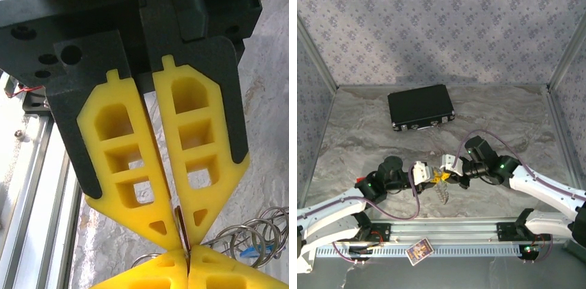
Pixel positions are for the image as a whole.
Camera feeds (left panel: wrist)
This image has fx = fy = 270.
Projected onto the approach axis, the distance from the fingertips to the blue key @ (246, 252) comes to 11.9 centimeters.
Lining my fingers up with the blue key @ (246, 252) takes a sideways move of 5.7 centimeters to the right.
